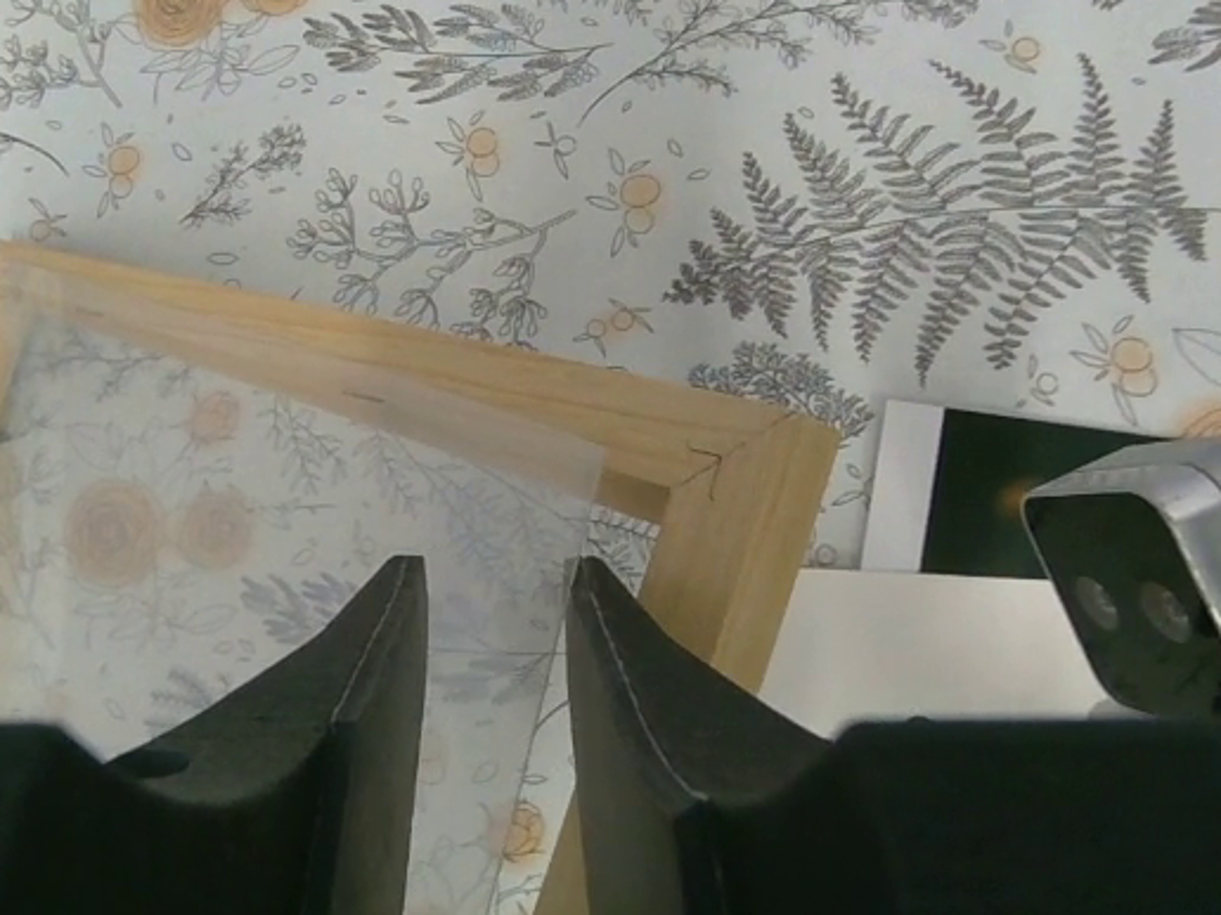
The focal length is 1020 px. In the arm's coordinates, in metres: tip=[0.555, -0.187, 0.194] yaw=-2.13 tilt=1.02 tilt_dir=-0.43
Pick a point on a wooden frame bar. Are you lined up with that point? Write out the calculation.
Wooden frame bar: pixel (715, 462)
Where the gripper would land, going straight down: (622, 573)
Gap right in the picture ≈ 0.031 m
Gap up in the picture ≈ 0.016 m
Picture right, in the arm's axes = (cos(yaw), sin(yaw)) = (cos(-2.13), sin(-2.13)) = (-0.531, -0.848)
Picture up, in the arm's axes = (-sin(yaw), cos(yaw)) = (0.848, -0.531)
Move = gap right × picture right + gap up × picture up = 0.031 × (-0.531, -0.848) + 0.016 × (0.848, -0.531) = (-0.003, -0.035) m
Target = tip + move = (0.555, -0.187) + (-0.003, -0.035) = (0.552, -0.222) m
Length of the move = √((-0.003)² + (-0.035)²) = 0.035 m
Lined up (within 0.02 m)? 0.035 ≥ 0.02, so no
